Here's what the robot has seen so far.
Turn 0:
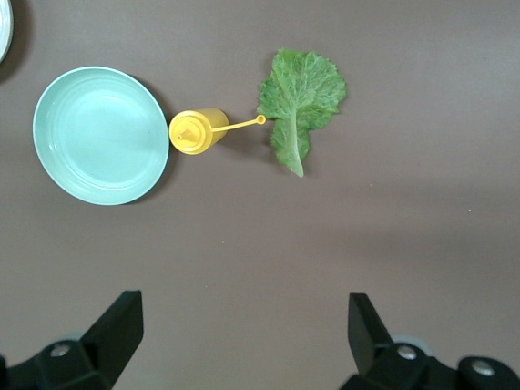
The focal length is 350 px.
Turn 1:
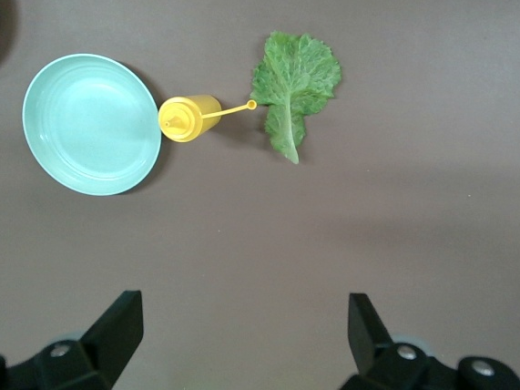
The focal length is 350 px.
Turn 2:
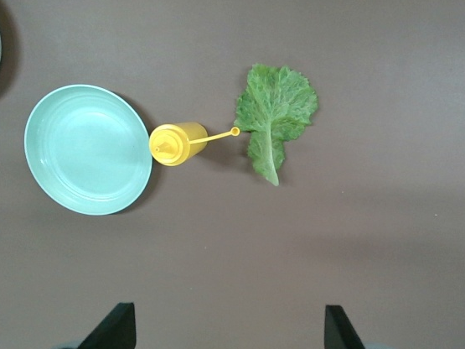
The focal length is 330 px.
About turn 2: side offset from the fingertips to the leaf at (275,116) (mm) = right 44
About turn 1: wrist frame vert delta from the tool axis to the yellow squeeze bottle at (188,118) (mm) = up 91
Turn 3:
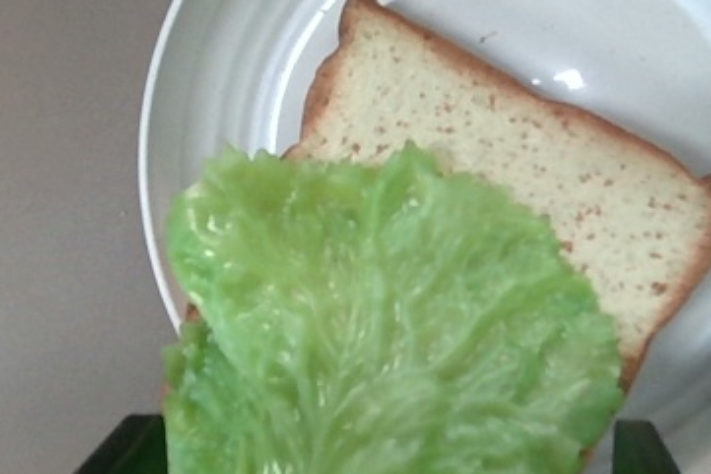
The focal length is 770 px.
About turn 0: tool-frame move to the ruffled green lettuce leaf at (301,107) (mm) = right 55, up 111 and forward 338
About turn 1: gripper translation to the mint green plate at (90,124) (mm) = left 250, up 89 and forward 361
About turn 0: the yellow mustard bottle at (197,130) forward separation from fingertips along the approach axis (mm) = 215
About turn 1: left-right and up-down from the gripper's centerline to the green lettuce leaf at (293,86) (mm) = right 43 and up 139
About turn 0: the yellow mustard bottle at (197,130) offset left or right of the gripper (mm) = left 65
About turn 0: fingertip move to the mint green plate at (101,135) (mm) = left 238, up 73 and forward 369
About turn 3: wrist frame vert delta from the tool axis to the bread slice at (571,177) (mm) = up 52
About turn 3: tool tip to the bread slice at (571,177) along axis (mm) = 32
